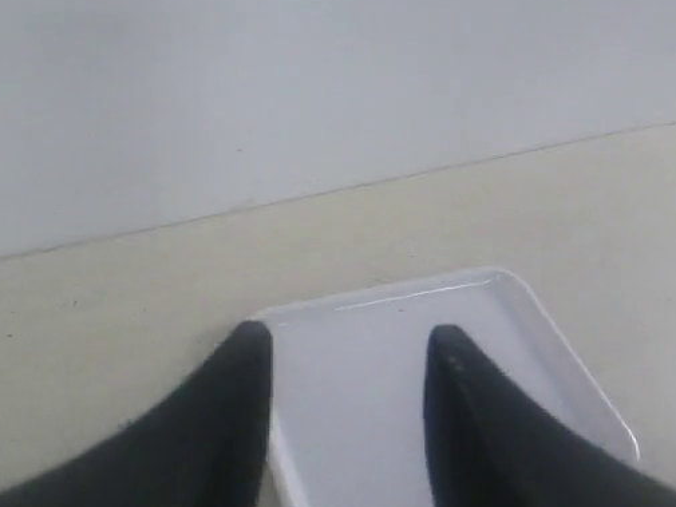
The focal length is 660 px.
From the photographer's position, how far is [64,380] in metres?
0.44

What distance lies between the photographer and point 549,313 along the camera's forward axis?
0.56 metres

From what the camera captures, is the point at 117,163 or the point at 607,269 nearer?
the point at 117,163

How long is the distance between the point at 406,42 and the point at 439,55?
4.2cm

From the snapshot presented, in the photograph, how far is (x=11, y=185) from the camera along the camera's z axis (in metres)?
0.44

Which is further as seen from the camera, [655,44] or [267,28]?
[655,44]

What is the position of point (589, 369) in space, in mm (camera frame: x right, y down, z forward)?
(201, 93, 529)

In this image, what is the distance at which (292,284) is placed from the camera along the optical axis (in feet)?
1.74

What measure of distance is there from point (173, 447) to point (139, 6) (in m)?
0.36

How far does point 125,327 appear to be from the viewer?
1.557 ft

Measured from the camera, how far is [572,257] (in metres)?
0.62

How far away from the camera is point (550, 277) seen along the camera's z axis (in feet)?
1.95

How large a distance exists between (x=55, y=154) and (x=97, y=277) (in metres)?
0.10

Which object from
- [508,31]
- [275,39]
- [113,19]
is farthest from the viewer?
[508,31]

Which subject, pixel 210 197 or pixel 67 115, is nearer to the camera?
pixel 67 115

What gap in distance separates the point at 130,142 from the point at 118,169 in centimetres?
2.5

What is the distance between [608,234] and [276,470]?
1.361 feet

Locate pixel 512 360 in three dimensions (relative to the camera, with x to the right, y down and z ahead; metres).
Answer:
(0.136, 0.084, 0.518)

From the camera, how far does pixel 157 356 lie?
0.46 meters

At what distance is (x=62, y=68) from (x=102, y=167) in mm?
89

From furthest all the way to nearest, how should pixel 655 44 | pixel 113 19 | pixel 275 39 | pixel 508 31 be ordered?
pixel 655 44 > pixel 508 31 > pixel 275 39 > pixel 113 19

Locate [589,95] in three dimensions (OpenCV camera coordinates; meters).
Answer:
(0.266, -0.167, 0.682)

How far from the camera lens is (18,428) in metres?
0.41
